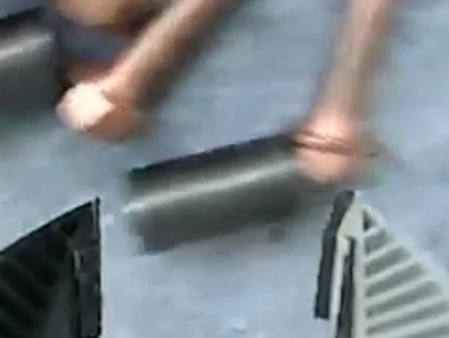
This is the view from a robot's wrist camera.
[INFO] breadth of the loose sleeve near (201, 190) (millimeters): 18
[INFO] real length of the loose sleeve near (201, 190) (millimeters): 36
